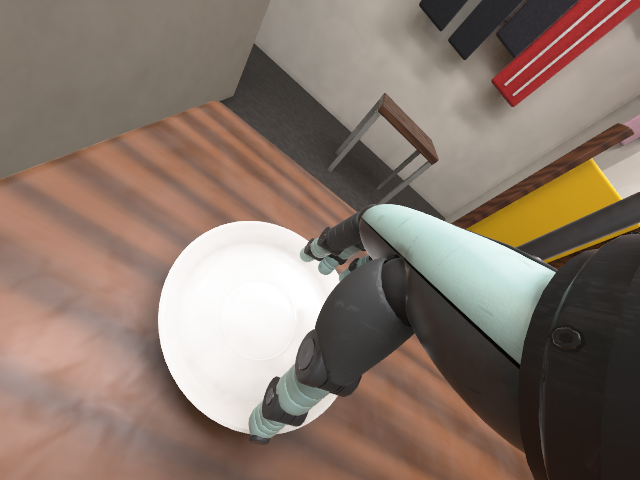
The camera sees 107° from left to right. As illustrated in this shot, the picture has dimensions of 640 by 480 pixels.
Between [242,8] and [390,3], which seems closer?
[242,8]

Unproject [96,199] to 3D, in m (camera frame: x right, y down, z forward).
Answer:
(-0.198, -0.036, 0.209)

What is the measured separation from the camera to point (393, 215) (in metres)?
0.097

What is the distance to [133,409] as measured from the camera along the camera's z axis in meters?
0.156

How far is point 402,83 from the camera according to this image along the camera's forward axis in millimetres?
2559

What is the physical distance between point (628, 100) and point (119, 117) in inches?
159.50

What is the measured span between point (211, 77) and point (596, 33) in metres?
2.925

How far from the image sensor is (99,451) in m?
0.140

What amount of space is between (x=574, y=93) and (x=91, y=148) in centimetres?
365.8

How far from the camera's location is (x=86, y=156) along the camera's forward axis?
8.80 inches

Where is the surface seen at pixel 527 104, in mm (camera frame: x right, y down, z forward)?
(2138, -1396, 2435)

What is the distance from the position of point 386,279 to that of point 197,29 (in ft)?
4.730

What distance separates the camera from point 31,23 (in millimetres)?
554

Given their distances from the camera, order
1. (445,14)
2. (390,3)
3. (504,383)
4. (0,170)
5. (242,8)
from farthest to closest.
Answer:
1. (390,3)
2. (445,14)
3. (242,8)
4. (0,170)
5. (504,383)

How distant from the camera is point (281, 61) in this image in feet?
8.797

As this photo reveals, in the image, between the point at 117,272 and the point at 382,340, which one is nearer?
the point at 382,340

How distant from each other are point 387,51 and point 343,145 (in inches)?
44.20

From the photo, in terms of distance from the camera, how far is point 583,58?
214.1 centimetres

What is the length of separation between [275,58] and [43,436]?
11.021 ft

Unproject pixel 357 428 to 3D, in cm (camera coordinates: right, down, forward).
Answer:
(3.8, 19.2, 24.0)

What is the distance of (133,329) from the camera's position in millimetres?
178

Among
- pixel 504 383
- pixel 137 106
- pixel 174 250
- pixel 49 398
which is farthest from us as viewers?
pixel 137 106

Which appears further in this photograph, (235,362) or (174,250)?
(174,250)
